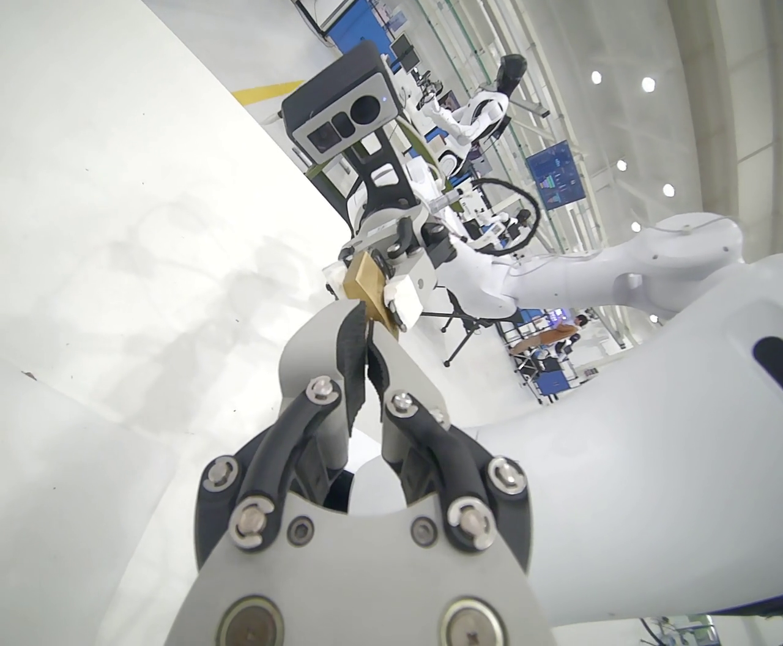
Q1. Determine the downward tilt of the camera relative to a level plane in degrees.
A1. 23

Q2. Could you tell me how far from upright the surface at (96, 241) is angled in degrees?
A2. 90

